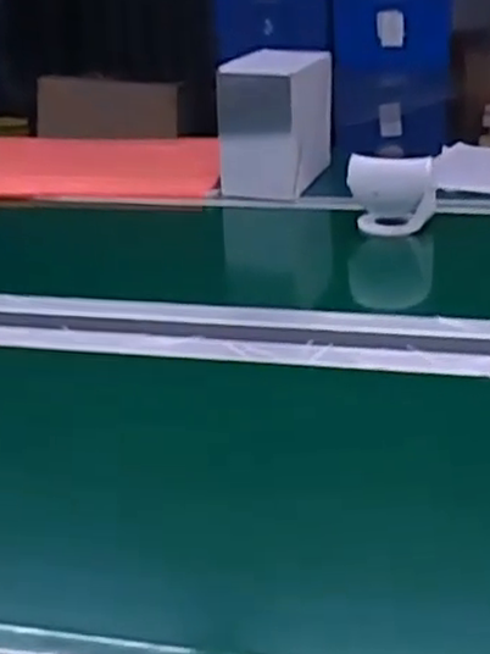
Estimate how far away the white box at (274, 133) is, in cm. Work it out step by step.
Edge pixels: (273, 49), (273, 200)
Real size ≈ 24.6 cm
Size in pixels = 200 - 49 = 151 px
Focal length ≈ 850 px
Depth = focal length * real size / size in pixels = 850 * 24.6 / 151 = 138.5 cm
